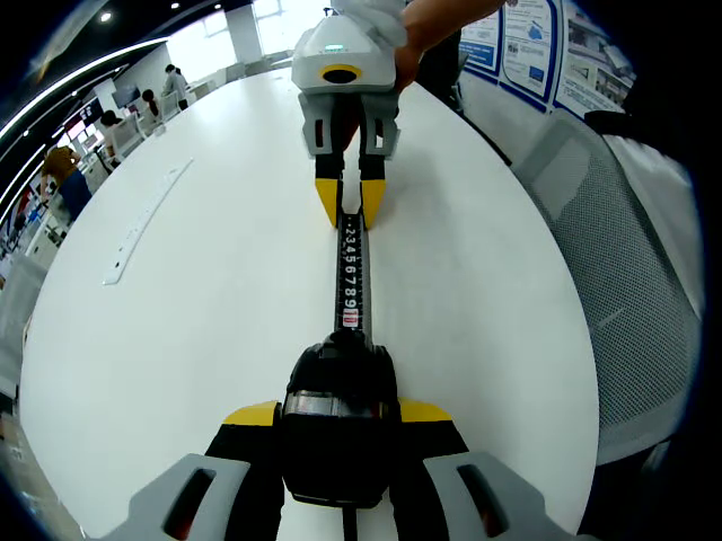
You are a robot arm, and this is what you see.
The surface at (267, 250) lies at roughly 21.9 centimeters from the camera.
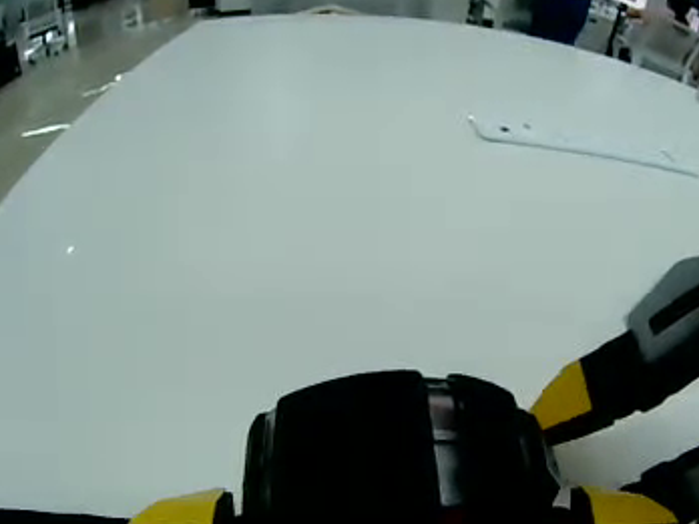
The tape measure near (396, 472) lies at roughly 7.5 centimeters from the camera.
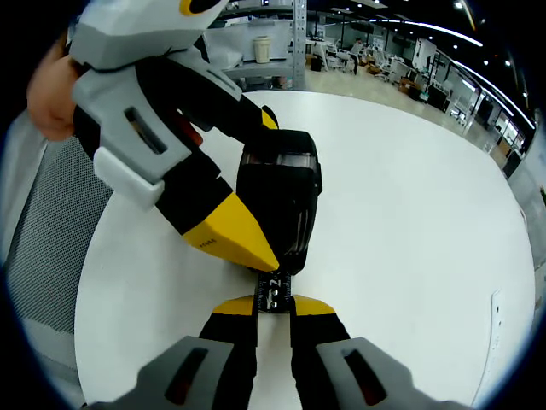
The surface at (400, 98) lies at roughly 240.8 centimeters from the camera.
